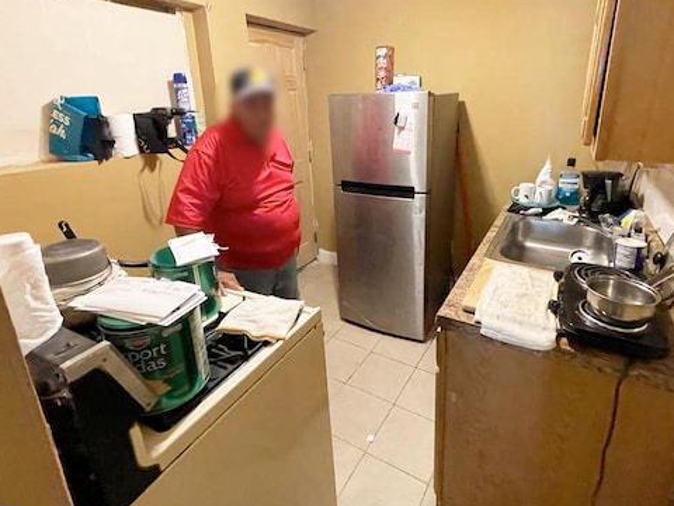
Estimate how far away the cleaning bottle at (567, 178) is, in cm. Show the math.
Edges: (568, 157), (568, 206)
Real size: about 24.9 cm
Size in pixels = 206 - 157 = 49 px
Focal length: about 370 px
Depth = focal length * real size / size in pixels = 370 * 24.9 / 49 = 188.0 cm
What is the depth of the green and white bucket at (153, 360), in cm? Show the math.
Edges: (101, 336), (205, 336)
Real size: about 17.4 cm
Size in pixels = 205 - 101 = 104 px
Depth = focal length * real size / size in pixels = 370 * 17.4 / 104 = 61.9 cm
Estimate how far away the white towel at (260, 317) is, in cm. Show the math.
Edges: (216, 329), (303, 303)
Real size: about 21.5 cm
Size in pixels = sqrt((303 - 216)^2 + (329 - 303)^2) = 91 px
Depth = focal length * real size / size in pixels = 370 * 21.5 / 91 = 87.4 cm
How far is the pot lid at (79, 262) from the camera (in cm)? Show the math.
Edges: (44, 268), (107, 252)
Real size: about 12.7 cm
Size in pixels = sqrt((107 - 44)^2 + (268 - 252)^2) = 65 px
Depth = focal length * real size / size in pixels = 370 * 12.7 / 65 = 72.3 cm
